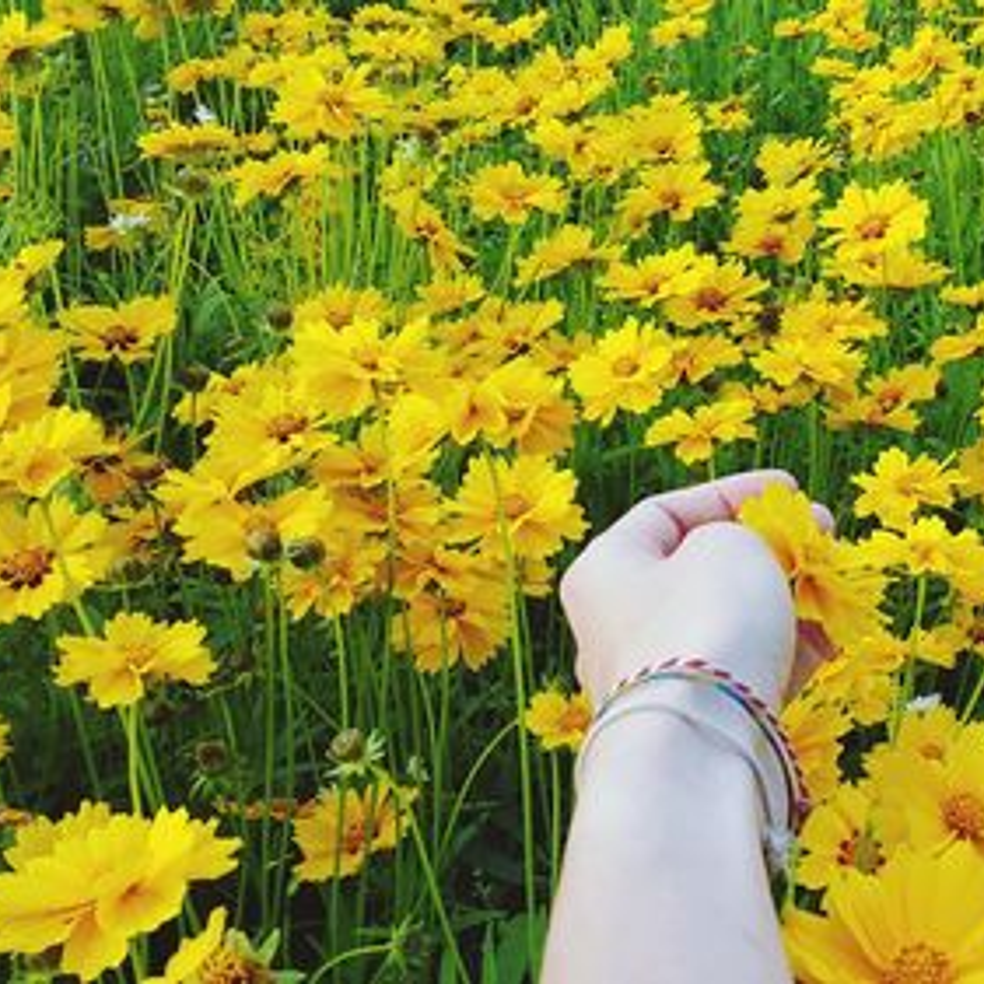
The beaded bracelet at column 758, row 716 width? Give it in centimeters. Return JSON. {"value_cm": 5.9}
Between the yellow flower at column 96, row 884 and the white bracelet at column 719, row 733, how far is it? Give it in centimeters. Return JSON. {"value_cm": 16.9}
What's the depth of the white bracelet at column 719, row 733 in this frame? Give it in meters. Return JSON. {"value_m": 0.694}
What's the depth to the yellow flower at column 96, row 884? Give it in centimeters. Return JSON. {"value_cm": 70.6}
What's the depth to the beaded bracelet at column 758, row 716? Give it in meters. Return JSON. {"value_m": 0.710}
